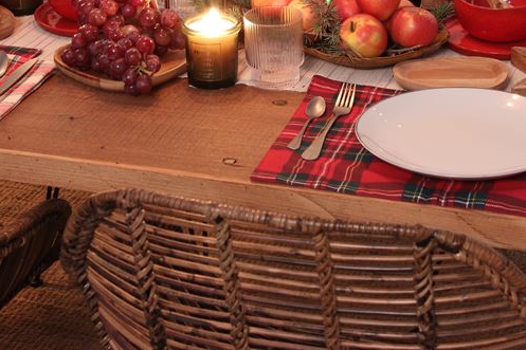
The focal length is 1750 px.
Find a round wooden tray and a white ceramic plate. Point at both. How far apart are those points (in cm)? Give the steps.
Round wooden tray: pixel (382, 58), depth ≈ 253.8 cm
White ceramic plate: pixel (463, 132), depth ≈ 232.8 cm
Gap across the image ≈ 13.2 cm
Depth gap = 253.8 - 232.8 = 21.0 cm
Straight-line distance = √(gap across the image² + depth gap²) = √(13.2² + 21.0²) = 24.8 cm
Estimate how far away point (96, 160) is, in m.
2.28
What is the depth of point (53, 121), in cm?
240.2
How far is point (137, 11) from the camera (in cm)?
254.9
